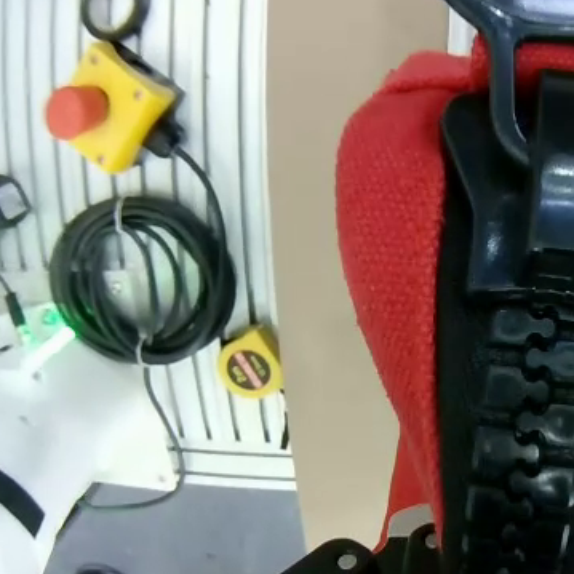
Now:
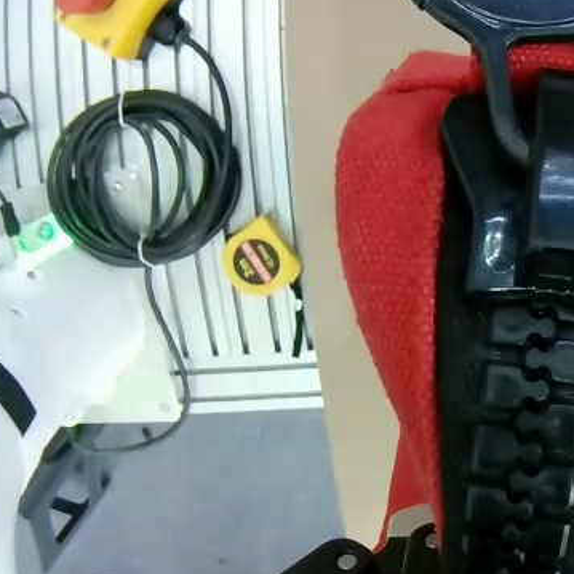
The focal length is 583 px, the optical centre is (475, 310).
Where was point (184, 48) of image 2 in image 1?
[181, 156]
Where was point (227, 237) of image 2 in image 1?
[223, 344]
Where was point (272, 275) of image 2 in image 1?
[263, 383]
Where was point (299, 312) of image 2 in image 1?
[286, 414]
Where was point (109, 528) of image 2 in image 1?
[103, 517]
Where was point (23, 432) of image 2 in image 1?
[34, 535]
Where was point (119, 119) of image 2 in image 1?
[117, 223]
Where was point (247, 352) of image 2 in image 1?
[238, 439]
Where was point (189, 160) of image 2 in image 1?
[186, 267]
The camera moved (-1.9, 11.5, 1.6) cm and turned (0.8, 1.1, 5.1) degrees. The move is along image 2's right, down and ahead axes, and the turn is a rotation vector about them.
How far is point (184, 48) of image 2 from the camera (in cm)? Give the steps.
Same point in image 1: (181, 156)
Lens distortion: too large to triangulate
Estimated depth: about 39.7 cm
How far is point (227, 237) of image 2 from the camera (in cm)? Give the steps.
Same point in image 1: (223, 344)
Lens distortion: too large to triangulate
Estimated depth: about 45.9 cm
